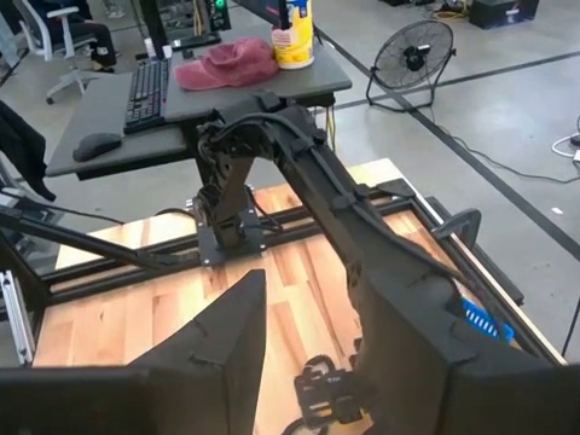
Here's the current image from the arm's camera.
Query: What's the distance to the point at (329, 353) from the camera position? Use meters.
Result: approx. 0.58 m
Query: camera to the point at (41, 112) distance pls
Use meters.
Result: approx. 3.39 m
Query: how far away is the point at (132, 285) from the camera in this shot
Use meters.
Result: approx. 0.72 m
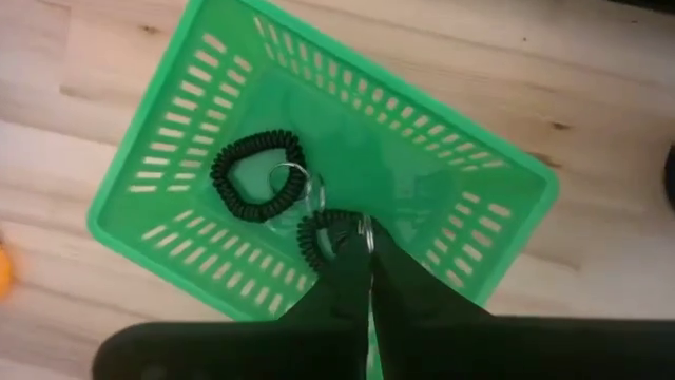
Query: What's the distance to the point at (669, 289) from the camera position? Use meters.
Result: approx. 0.19 m
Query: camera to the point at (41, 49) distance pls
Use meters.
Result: approx. 0.19 m
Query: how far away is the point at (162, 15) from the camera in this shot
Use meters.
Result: approx. 0.18 m
